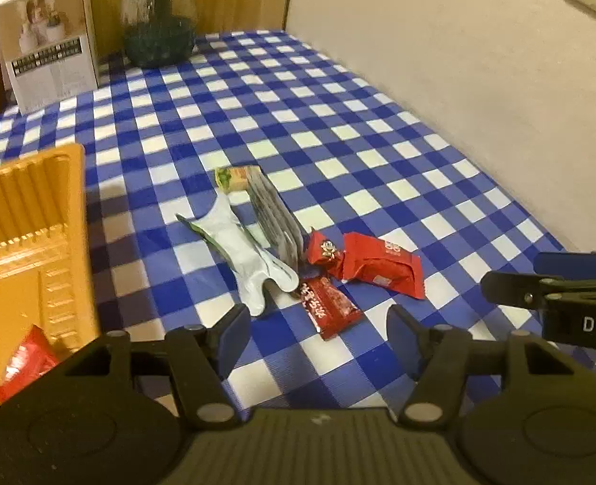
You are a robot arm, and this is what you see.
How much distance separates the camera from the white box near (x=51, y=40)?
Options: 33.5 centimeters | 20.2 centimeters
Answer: 33.5 centimeters
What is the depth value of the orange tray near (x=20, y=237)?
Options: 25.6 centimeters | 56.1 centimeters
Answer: 25.6 centimeters
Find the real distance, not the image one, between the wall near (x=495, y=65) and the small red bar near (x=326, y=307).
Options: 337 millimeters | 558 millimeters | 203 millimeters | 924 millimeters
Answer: 337 millimeters
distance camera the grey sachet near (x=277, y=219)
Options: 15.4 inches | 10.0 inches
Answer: 10.0 inches
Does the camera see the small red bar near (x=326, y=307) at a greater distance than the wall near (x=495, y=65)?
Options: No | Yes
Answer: No
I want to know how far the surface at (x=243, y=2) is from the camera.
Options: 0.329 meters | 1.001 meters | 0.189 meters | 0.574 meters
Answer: 0.574 meters
